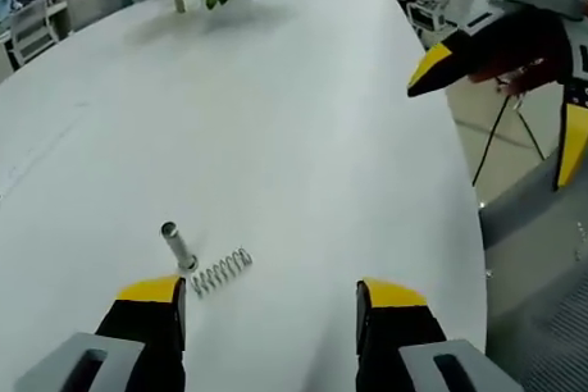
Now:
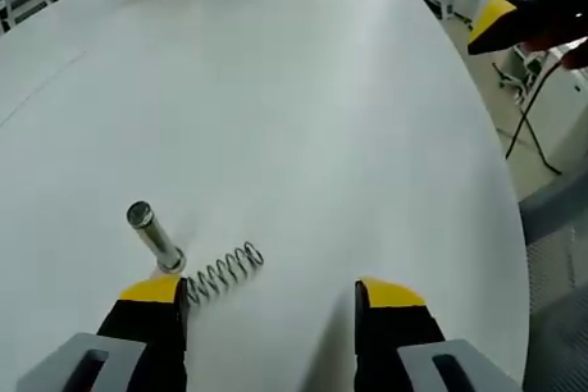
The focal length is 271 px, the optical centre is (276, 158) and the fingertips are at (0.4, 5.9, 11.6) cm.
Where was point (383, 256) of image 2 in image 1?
[368, 258]
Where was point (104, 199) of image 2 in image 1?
[133, 221]
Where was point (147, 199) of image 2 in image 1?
[172, 219]
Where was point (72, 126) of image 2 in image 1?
[99, 163]
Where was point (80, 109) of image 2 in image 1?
[104, 150]
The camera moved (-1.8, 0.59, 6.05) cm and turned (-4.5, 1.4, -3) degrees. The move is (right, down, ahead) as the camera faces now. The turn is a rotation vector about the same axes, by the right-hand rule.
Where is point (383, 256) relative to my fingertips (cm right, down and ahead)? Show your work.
In image 1: (368, 258)
Lens distortion: too large to triangulate
Depth ≈ 15.2 cm
Right of the camera ≈ 6.7 cm
Down from the camera ≈ 6.1 cm
Offset = (right, down, depth) - fingertips = (6.7, 6.1, 15.2) - (0.4, 5.9, 11.6) = (6.3, 0.2, 3.6) cm
Between the fingers? no
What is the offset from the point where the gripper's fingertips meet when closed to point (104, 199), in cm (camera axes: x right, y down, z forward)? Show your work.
In image 1: (133, 221)
Lens distortion: too large to triangulate
Depth ≈ 16.0 cm
Right of the camera ≈ -11.9 cm
Down from the camera ≈ 2.8 cm
Offset = (right, down, depth) - fingertips = (-11.9, 2.8, 16.0) - (0.4, 5.9, 11.6) = (-12.3, -3.1, 4.4) cm
Between the fingers? no
